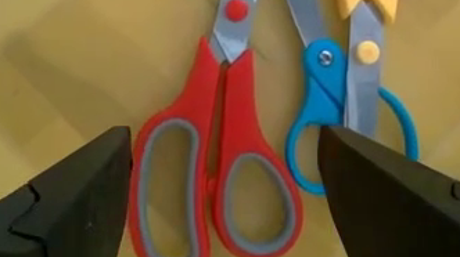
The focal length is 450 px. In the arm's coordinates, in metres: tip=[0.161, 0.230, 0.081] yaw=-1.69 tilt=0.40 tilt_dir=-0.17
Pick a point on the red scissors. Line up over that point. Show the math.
Red scissors: pixel (187, 115)
Spot straight below the gripper: (213, 123)
Error right in the picture ~ -0.012 m
Error up in the picture ~ 0.004 m
Picture right, in the arm's axes = (cos(yaw), sin(yaw)) = (cos(-1.69), sin(-1.69)) = (-0.119, -0.993)
Picture up, in the arm's axes = (-sin(yaw), cos(yaw)) = (0.993, -0.119)
Move = error right * picture right + error up * picture up = -0.012 * (-0.119, -0.993) + 0.004 * (0.993, -0.119) = (0.005, 0.011) m
Goal = tip + move = (0.161, 0.230) + (0.005, 0.011) = (0.166, 0.241) m
Length of the move = sqrt(0.005**2 + 0.011**2) = 0.012 m
Lined up already (within 0.02 m)? 0.012 < 0.02, so yes
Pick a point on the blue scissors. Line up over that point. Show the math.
Blue scissors: pixel (323, 109)
Spot straight below the gripper: (213, 123)
Error right in the picture ~ 0.048 m
Error up in the picture ~ 0.006 m
Picture right, in the arm's axes = (cos(yaw), sin(yaw)) = (cos(-1.69), sin(-1.69)) = (-0.119, -0.993)
Picture up, in the arm's axes = (-sin(yaw), cos(yaw)) = (0.993, -0.119)
Move = error right * picture right + error up * picture up = 0.048 * (-0.119, -0.993) + 0.006 * (0.993, -0.119) = (0.000, -0.048) m
Goal = tip + move = (0.161, 0.230) + (0.000, -0.048) = (0.161, 0.182) m
Length of the move = sqrt(0.000**2 + (-0.048)**2) = 0.048 m
Lined up already (within 0.02 m)? 0.048 >= 0.02, so no
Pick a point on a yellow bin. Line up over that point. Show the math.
Yellow bin: pixel (31, 54)
Spot straight below the gripper: (213, 123)
Error right in the picture ~ -0.079 m
Error up in the picture ~ 0.029 m
Picture right, in the arm's axes = (cos(yaw), sin(yaw)) = (cos(-1.69), sin(-1.69)) = (-0.119, -0.993)
Picture up, in the arm's axes = (-sin(yaw), cos(yaw)) = (0.993, -0.119)
Move = error right * picture right + error up * picture up = -0.079 * (-0.119, -0.993) + 0.029 * (0.993, -0.119) = (0.038, 0.075) m
Goal = tip + move = (0.161, 0.230) + (0.038, 0.075) = (0.199, 0.305) m
Length of the move = sqrt(0.038**2 + 0.075**2) = 0.084 m
Lined up already (within 0.02 m)? 0.084 >= 0.02, so no
